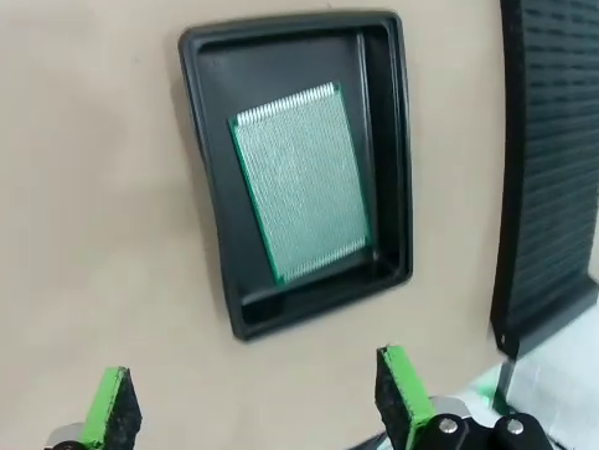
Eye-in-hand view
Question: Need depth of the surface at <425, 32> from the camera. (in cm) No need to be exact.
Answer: 30 cm.

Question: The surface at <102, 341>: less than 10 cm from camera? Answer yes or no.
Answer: No.

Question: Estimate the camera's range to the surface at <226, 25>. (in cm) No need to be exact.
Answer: 21 cm.

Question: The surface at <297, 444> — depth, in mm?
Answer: 372 mm.

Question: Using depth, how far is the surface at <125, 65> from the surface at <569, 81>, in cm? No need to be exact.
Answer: 40 cm.

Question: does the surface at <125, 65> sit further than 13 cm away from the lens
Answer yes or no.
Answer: Yes.

